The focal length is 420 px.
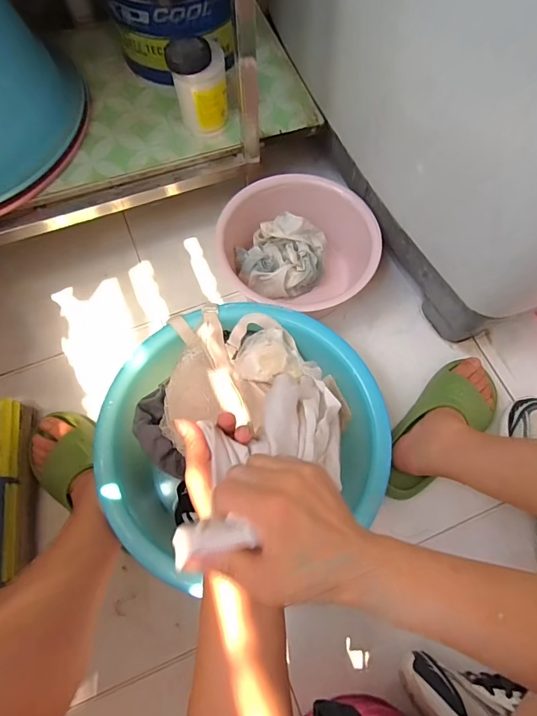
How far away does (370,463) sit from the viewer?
21.63 inches

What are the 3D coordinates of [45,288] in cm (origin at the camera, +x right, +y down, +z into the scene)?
(-41.2, -12.8, 77.5)

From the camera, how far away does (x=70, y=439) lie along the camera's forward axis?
2.033ft

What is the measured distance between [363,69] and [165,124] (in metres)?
0.340

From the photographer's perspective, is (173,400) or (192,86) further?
(192,86)

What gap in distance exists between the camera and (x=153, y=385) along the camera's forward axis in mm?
614

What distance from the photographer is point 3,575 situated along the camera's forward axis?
0.551 meters

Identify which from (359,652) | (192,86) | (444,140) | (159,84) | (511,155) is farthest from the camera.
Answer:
(159,84)

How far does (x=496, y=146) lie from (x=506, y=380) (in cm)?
41.1

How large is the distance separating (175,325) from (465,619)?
483 millimetres

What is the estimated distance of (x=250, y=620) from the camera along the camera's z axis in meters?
0.299

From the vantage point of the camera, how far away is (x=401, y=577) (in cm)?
26.2

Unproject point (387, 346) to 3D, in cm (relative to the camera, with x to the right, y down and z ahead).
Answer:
(21.4, -2.1, 75.3)

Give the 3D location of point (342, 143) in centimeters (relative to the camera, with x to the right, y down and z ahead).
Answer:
(12.5, -36.4, 71.2)

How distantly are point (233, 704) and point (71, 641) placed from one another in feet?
0.657

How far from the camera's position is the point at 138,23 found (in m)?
0.666

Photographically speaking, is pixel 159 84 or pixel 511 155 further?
pixel 159 84

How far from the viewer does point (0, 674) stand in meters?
0.324

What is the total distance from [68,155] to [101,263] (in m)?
0.186

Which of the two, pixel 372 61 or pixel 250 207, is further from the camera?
pixel 250 207

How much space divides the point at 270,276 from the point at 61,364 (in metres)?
0.391

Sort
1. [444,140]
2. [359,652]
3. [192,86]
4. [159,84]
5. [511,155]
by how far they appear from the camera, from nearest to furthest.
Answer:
[511,155]
[444,140]
[359,652]
[192,86]
[159,84]

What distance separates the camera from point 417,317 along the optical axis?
75.8 centimetres
